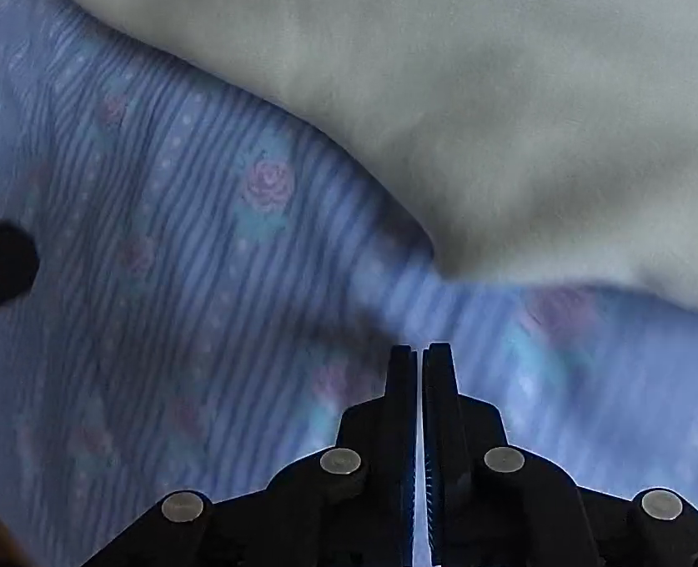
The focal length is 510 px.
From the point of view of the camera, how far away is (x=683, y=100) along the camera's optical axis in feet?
0.34

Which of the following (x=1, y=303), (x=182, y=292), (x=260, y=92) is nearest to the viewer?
(x=1, y=303)

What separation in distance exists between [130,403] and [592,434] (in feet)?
0.56

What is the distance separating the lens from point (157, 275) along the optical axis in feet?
0.63

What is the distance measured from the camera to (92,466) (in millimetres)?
209

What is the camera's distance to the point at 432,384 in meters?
0.11

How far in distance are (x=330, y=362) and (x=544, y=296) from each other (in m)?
0.07

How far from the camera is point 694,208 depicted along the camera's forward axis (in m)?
0.09

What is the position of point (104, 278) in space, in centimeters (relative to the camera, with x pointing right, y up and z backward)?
(-10.8, 0.0, -20.8)

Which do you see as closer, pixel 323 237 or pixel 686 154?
pixel 686 154

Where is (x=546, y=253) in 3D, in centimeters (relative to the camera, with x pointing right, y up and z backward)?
(4.3, 0.6, -10.6)

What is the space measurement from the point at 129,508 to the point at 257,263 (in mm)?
129

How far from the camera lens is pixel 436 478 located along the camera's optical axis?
0.09m

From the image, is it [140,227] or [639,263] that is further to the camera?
[140,227]

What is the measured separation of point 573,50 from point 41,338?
10.38 inches

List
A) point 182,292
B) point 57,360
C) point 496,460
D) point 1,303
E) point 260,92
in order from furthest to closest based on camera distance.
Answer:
1. point 57,360
2. point 182,292
3. point 260,92
4. point 1,303
5. point 496,460

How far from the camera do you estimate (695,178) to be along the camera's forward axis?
92mm

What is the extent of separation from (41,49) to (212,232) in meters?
0.21

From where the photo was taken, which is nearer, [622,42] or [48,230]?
[622,42]

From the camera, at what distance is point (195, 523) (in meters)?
0.07

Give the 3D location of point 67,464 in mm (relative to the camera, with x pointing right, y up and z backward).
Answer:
(-142, -94, -219)

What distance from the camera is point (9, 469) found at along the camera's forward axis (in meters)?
0.25
